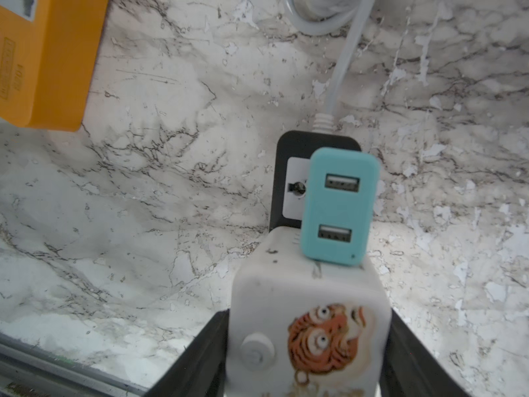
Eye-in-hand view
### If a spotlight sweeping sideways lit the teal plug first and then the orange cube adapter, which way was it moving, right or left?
Left

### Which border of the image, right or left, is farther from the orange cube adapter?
Right

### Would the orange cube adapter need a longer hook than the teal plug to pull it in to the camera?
Yes

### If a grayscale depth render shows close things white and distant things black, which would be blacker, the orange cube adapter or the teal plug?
The orange cube adapter

